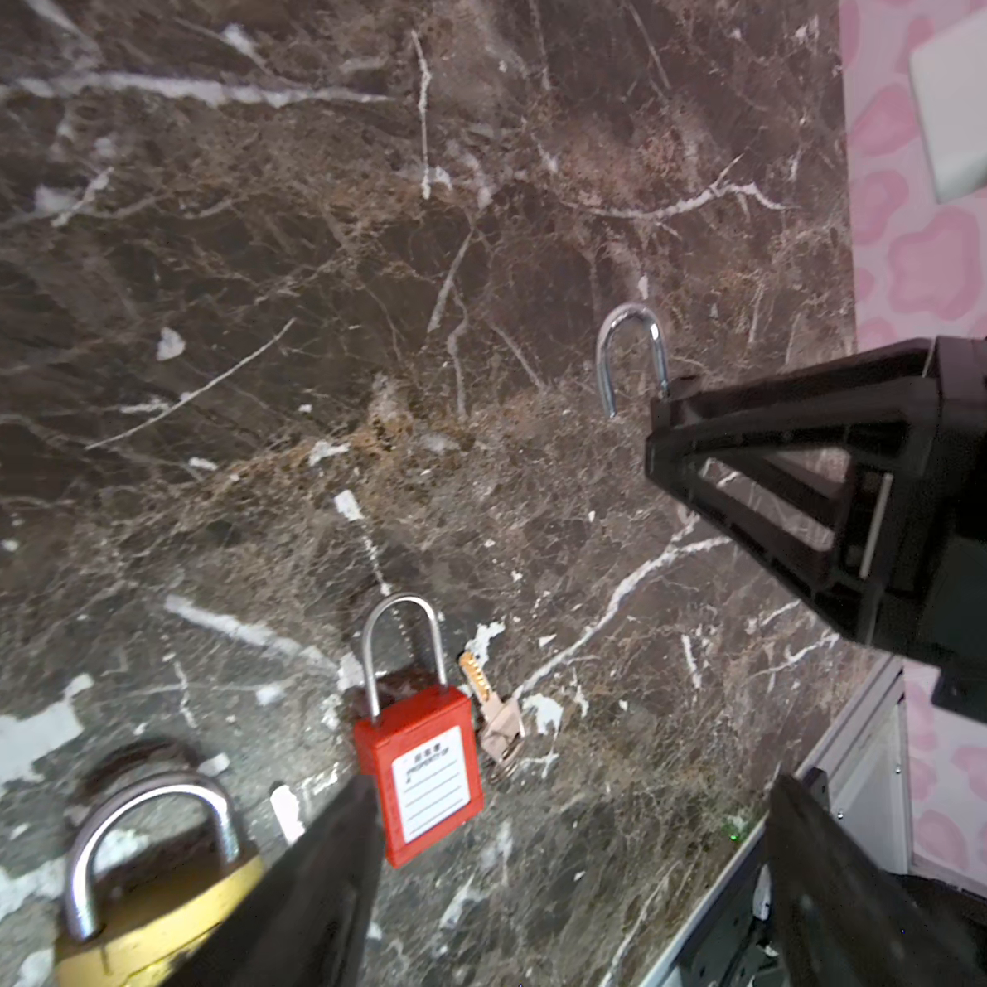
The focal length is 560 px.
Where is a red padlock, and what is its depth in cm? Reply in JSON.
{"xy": [416, 743], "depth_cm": 19.7}
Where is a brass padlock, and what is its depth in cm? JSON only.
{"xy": [123, 947], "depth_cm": 14.6}
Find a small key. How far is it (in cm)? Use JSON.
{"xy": [504, 719], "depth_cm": 24.5}
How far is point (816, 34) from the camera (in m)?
0.427
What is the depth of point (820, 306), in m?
0.448
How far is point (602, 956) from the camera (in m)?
0.299
